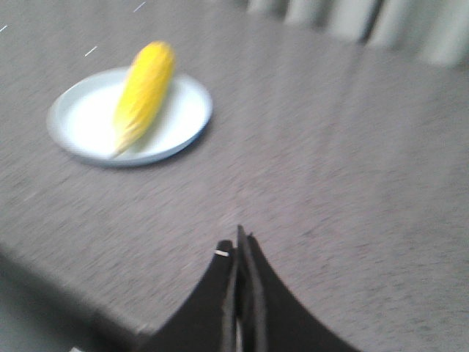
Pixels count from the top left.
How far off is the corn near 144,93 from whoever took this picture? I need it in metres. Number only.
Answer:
0.425
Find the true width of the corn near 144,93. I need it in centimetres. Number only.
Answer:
4.8
